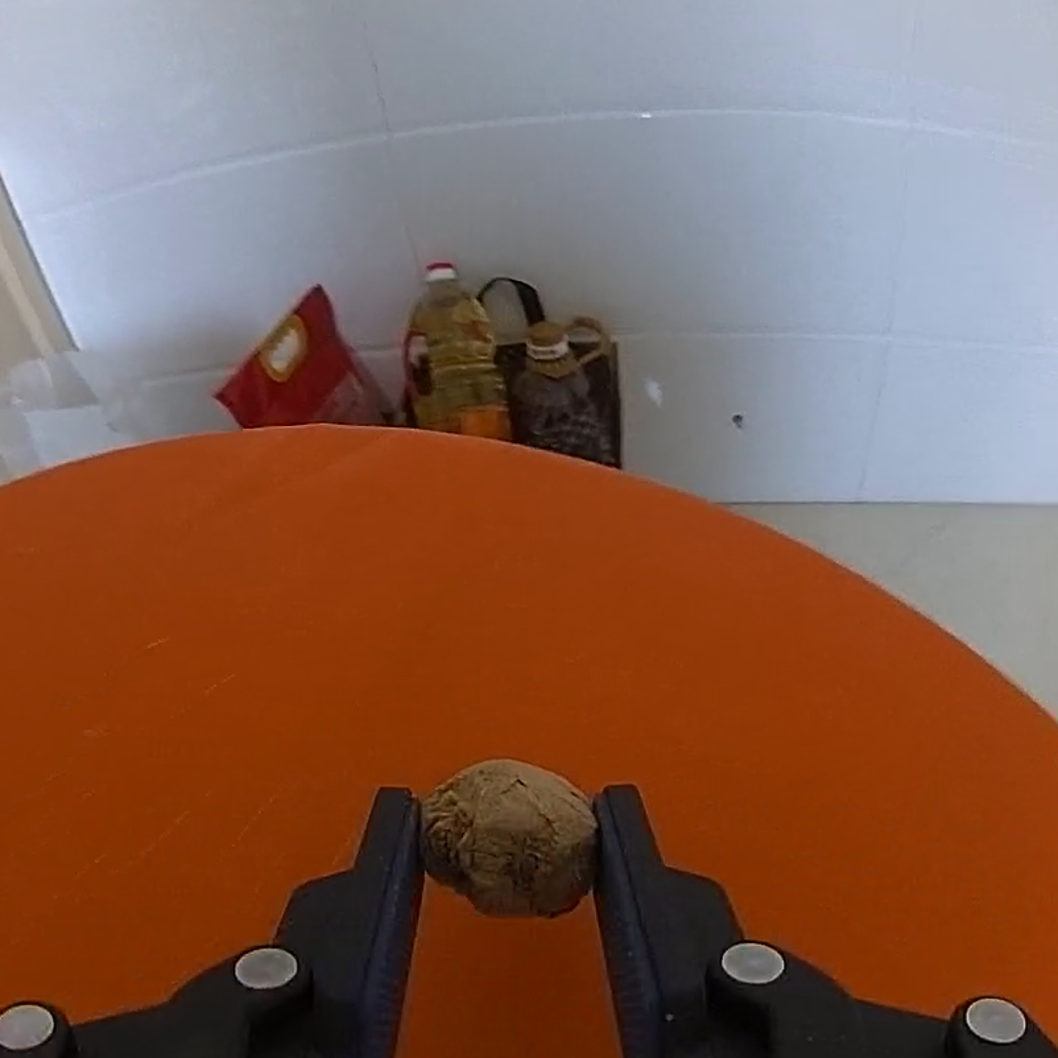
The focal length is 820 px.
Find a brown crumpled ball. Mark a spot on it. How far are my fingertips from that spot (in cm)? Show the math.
Where the fingertips would meet: pixel (504, 831), depth ≈ 12.9 cm
Brown crumpled ball: pixel (508, 840), depth ≈ 10.4 cm
Forward = object depth − fingertip depth = 10.4 − 12.9 = -2.5 cm
Right of the fingertips ≈ 0.0 cm
Down from the fingertips ≈ -0.6 cm
Straight-line distance = √(forward² + right² + down²) = √((-2.5)² + 0.0² + (-0.6)²) = 2.6 cm
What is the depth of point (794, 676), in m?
0.168
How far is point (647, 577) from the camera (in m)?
0.191
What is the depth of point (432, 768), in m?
0.164
